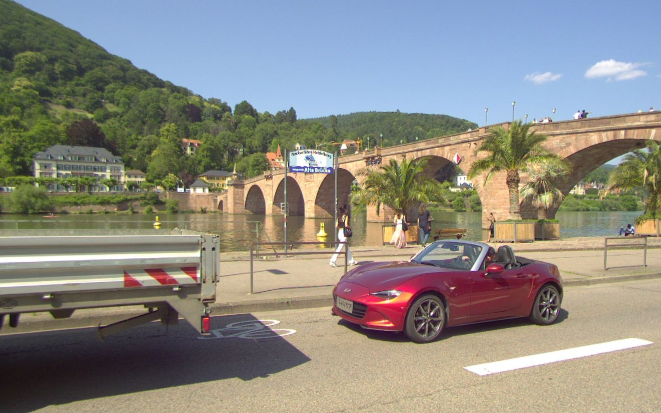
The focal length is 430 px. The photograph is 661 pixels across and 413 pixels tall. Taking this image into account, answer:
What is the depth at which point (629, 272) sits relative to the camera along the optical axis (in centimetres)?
1178

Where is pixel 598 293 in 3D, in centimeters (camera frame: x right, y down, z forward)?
(553, 174, 889)

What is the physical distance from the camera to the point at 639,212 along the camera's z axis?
25027mm

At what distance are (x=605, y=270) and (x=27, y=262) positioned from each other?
42.9 feet

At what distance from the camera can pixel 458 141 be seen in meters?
59.9

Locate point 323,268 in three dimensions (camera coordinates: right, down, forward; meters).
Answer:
(-0.18, 1.49, 10.54)

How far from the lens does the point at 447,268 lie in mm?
5838

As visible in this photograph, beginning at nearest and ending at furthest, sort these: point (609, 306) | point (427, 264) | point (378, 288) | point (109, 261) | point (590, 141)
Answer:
point (109, 261) < point (378, 288) < point (427, 264) < point (609, 306) < point (590, 141)

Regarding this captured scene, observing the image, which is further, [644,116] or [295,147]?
[644,116]

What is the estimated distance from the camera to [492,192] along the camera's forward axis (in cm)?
5386

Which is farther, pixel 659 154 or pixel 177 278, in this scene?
pixel 659 154

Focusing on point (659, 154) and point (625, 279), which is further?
point (659, 154)

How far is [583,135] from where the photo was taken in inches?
1764

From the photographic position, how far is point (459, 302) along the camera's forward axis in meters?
5.62

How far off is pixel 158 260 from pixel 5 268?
1016 millimetres

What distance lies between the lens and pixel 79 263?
3.19m

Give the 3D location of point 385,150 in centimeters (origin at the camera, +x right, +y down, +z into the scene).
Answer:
(947, -927, 7461)

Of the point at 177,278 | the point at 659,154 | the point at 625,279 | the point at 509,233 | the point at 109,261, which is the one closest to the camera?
the point at 109,261

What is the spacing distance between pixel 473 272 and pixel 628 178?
25.0 metres

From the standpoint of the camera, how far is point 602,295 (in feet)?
28.2

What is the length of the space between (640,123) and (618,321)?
139 ft

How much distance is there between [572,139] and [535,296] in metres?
46.2

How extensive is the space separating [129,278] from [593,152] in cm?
5488
